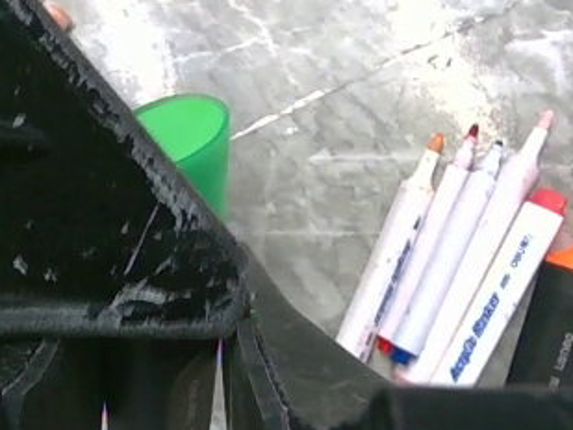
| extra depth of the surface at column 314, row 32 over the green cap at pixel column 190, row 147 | 184 mm. |
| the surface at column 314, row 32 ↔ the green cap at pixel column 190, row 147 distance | 196 mm. |
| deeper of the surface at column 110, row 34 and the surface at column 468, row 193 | The surface at column 110, row 34. |
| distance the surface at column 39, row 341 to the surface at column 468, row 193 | 199 mm. |
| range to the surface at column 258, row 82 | 293 mm. |
